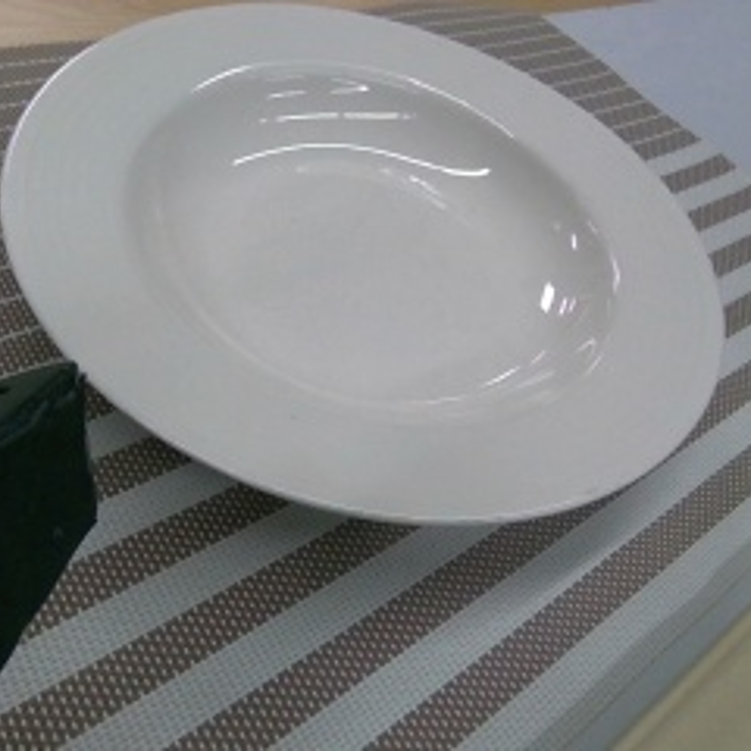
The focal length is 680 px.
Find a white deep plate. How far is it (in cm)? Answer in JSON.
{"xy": [361, 264], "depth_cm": 22.7}
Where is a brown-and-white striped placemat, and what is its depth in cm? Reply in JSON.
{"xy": [258, 621], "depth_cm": 15.7}
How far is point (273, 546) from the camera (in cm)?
16.9
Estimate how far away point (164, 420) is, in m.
0.144
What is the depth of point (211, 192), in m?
0.223
